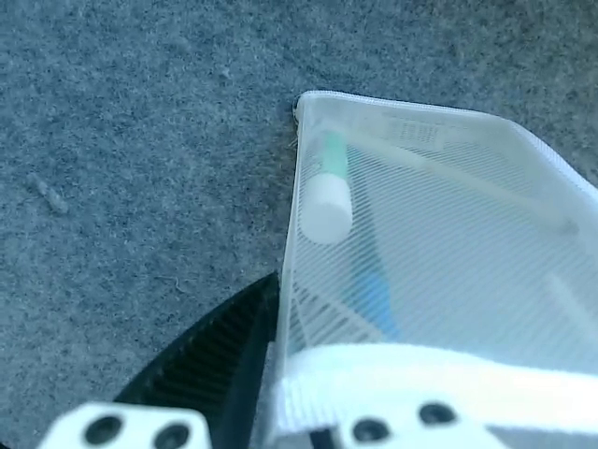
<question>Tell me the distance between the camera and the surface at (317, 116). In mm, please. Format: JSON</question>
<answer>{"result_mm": 234}</answer>
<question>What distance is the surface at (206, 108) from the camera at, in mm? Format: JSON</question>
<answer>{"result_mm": 232}</answer>
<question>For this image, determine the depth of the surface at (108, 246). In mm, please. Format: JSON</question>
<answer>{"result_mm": 247}</answer>
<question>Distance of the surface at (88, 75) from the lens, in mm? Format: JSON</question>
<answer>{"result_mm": 227}</answer>
